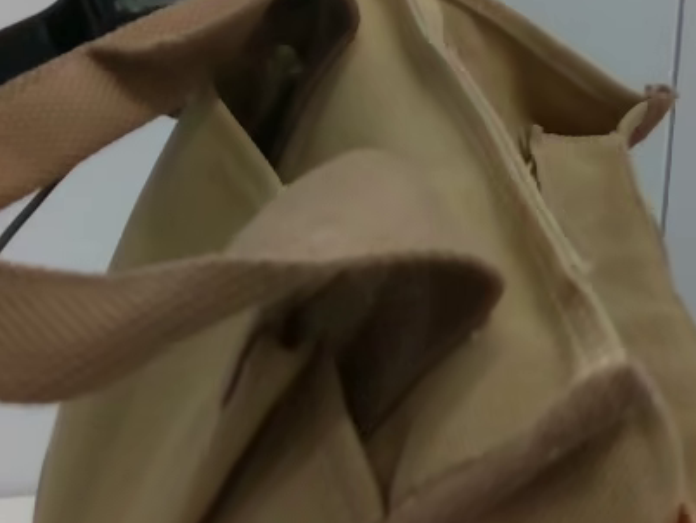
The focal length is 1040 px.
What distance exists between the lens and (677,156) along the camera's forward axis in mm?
615

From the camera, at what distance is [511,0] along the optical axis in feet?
2.383

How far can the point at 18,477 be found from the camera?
2.704ft

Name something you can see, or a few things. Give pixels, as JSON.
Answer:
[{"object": "bag", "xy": [444, 366]}]

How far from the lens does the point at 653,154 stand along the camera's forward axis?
629mm

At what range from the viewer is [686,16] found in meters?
0.616
